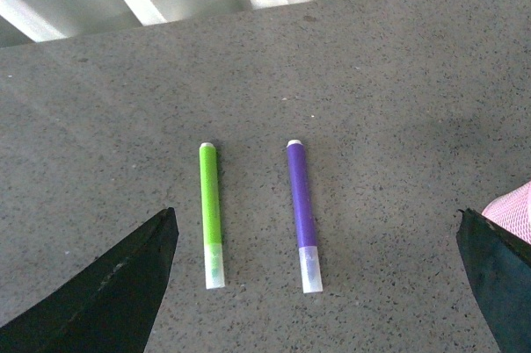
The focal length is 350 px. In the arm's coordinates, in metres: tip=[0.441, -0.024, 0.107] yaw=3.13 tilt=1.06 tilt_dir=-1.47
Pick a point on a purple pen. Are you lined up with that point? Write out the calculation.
Purple pen: pixel (311, 278)
Where the gripper would land if it went straight down: (335, 305)
Offset right in the image ≈ -0.017 m
Offset up in the image ≈ 0.018 m
Image right, in the arm's axes = (cos(yaw), sin(yaw)) = (cos(3.13), sin(3.13)) = (-1.000, 0.012)
Image up, in the arm's axes = (-sin(yaw), cos(yaw)) = (-0.012, -1.000)
Move = offset right · image right + offset up · image up = -0.017 · (-1.000, 0.012) + 0.018 · (-0.012, -1.000) = (0.017, -0.018) m
Goal = tip + move = (0.441, -0.024) + (0.017, -0.018) = (0.458, -0.042) m
Length of the move = √(0.017² + (-0.018)²) = 0.025 m
Lined up (within 0.02 m)? 0.025 ≥ 0.02, so no
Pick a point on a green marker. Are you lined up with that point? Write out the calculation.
Green marker: pixel (207, 154)
Where the gripper would land if it went straight down: (335, 305)
Offset right in the image ≈ -0.112 m
Offset up in the image ≈ 0.131 m
Image right, in the arm's axes = (cos(yaw), sin(yaw)) = (cos(3.13), sin(3.13)) = (-1.000, 0.012)
Image up, in the arm's axes = (-sin(yaw), cos(yaw)) = (-0.012, -1.000)
Move = offset right · image right + offset up · image up = -0.112 · (-1.000, 0.012) + 0.131 · (-0.012, -1.000) = (0.110, -0.132) m
Goal = tip + move = (0.441, -0.024) + (0.110, -0.132) = (0.551, -0.156) m
Length of the move = √(0.110² + (-0.132)²) = 0.172 m
Lined up (within 0.02 m)? 0.172 ≥ 0.02, so no
